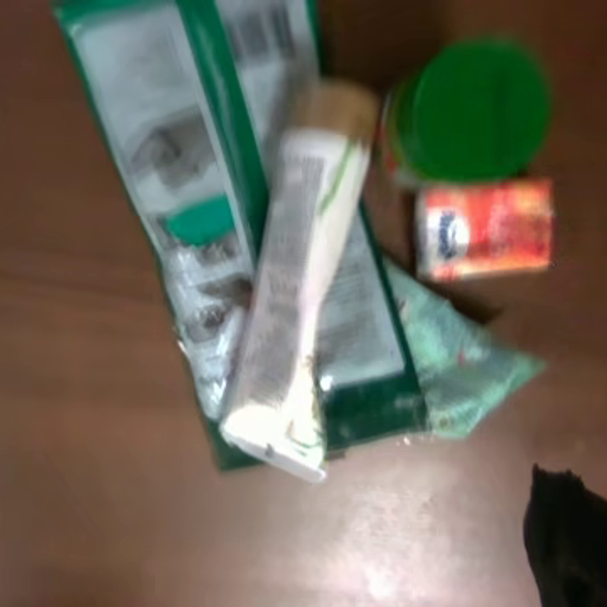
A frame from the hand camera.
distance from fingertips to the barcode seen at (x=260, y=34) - 278 mm
